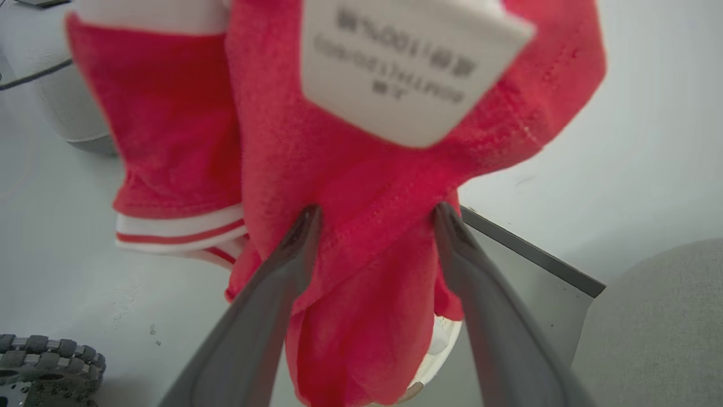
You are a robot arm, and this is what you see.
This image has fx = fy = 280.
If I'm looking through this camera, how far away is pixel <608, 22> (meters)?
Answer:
Close to 0.373 m.
